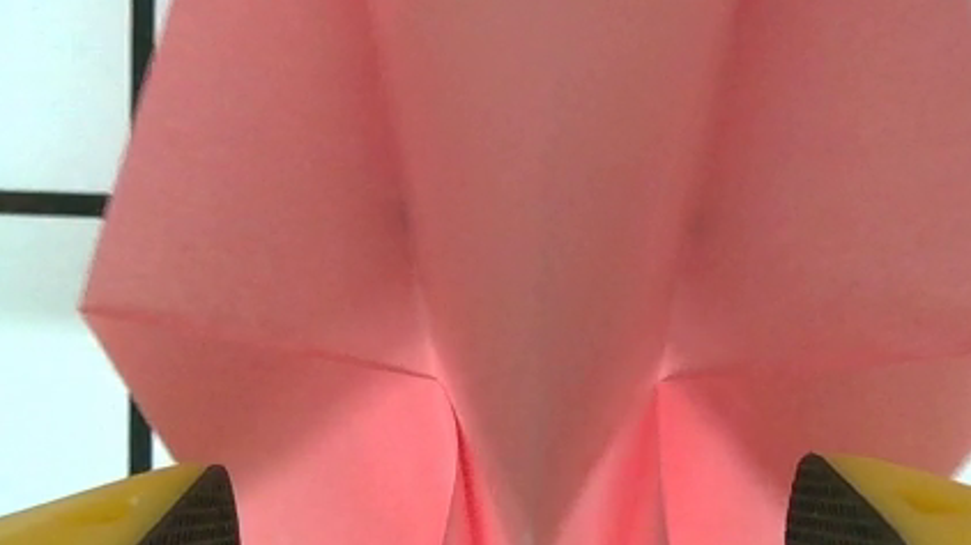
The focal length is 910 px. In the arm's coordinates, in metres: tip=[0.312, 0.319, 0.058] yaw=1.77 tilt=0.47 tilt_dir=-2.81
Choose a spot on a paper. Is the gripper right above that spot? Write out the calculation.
Paper: at (567, 187)
Going straight down, the gripper lands at: (527, 413)
Offset right in the picture: about 0.007 m
Offset up in the picture: about 0.032 m
Picture right, in the arm's axes = (cos(yaw), sin(yaw)) = (cos(1.77), sin(1.77)) = (-0.198, 0.980)
Picture up, in the arm's axes = (-sin(yaw), cos(yaw)) = (-0.980, -0.198)
Move = offset right * picture right + offset up * picture up = 0.007 * (-0.198, 0.980) + 0.032 * (-0.980, -0.198) = (-0.033, 0.001) m
New position = tip + move = (0.312, 0.319) + (-0.033, 0.001) = (0.279, 0.320) m
Length of the move = sqrt((-0.033)^2 + 0.001^2) = 0.033 m
Lined up (within 0.02 m)? 0.033 >= 0.02, so no
